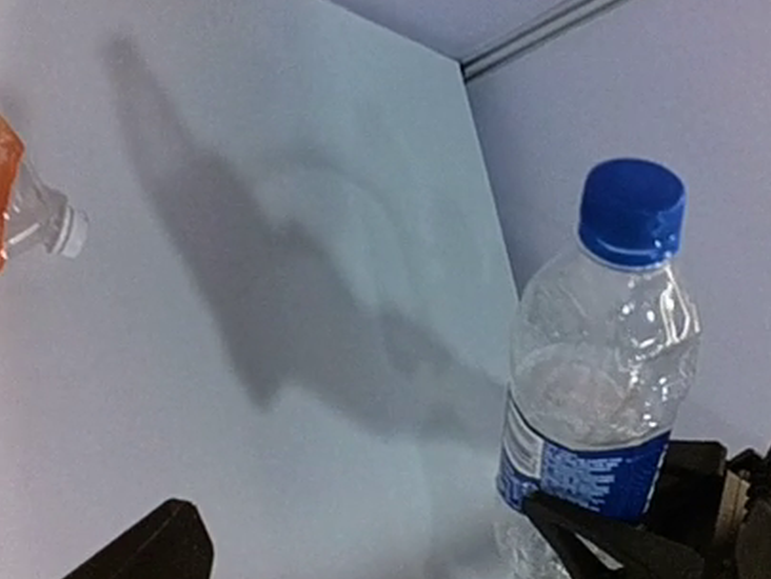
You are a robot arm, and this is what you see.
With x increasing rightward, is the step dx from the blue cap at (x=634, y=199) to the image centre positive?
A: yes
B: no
B: no
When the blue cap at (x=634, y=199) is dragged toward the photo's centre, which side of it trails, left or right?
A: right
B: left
A: right
